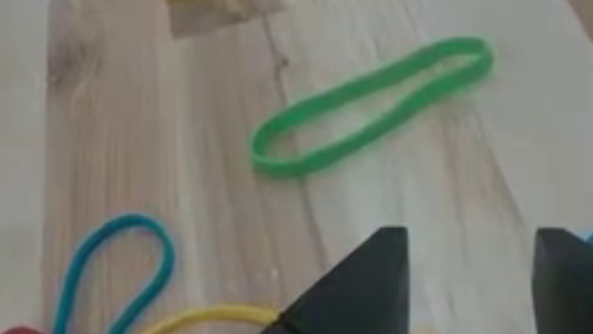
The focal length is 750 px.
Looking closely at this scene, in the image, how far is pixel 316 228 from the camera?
212 millimetres

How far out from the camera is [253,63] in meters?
0.251

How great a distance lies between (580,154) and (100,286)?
0.138m

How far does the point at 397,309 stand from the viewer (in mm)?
84

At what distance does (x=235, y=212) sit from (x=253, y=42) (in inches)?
2.58

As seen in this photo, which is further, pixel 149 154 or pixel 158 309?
pixel 149 154

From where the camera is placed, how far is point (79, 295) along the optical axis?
216 millimetres

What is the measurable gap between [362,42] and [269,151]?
5.0 cm

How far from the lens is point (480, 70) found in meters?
0.228

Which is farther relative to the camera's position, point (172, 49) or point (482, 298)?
point (172, 49)

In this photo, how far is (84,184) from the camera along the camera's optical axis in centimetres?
23.7

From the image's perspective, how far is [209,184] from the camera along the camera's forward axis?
8.95 inches

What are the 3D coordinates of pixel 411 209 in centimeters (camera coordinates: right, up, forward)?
(3.2, -1.2, 20.8)

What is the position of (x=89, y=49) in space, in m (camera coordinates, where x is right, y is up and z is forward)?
(-0.070, 0.041, 0.270)

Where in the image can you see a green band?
(369, 103)

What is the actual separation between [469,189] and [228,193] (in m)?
0.070

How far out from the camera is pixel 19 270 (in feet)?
0.738

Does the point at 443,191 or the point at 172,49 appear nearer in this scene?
the point at 443,191
